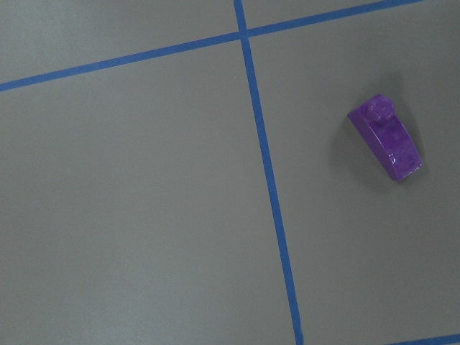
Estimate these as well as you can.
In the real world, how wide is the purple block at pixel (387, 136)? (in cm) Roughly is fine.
I'd estimate 4 cm.
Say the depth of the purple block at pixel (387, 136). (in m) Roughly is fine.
Looks like 0.36 m.
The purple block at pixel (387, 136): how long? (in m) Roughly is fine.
Approximately 0.09 m.
